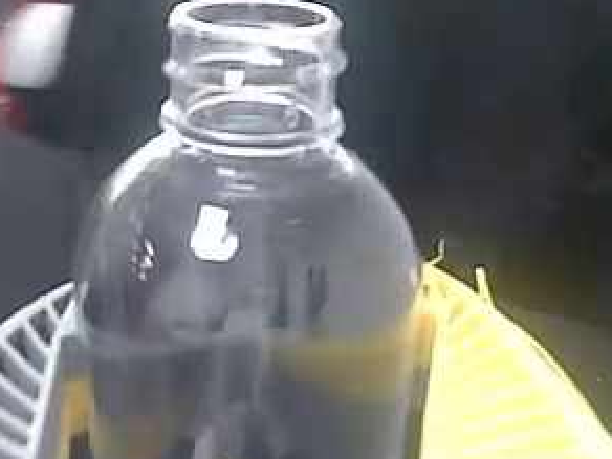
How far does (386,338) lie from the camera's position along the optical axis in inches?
4.30

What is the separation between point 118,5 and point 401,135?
0.230 m

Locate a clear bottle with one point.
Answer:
[246,271]

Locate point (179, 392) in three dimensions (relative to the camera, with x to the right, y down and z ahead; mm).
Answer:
(-14, 18, 105)

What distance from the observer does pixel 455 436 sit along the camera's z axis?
0.101 m

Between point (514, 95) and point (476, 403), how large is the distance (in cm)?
55.5

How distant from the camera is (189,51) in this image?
10.4 centimetres

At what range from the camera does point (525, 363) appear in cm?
10.9

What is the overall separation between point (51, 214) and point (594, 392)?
0.278m

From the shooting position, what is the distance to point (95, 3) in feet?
2.295

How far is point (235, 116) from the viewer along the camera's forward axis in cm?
10.5

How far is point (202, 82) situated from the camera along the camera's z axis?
0.343 ft

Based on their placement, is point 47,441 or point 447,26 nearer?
point 47,441

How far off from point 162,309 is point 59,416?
0.016m

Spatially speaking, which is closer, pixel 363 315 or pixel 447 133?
pixel 363 315

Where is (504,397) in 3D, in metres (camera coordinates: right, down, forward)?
(0.021, 0.018, 0.105)

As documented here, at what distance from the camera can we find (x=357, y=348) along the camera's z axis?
10.7 cm

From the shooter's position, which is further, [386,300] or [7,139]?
[7,139]
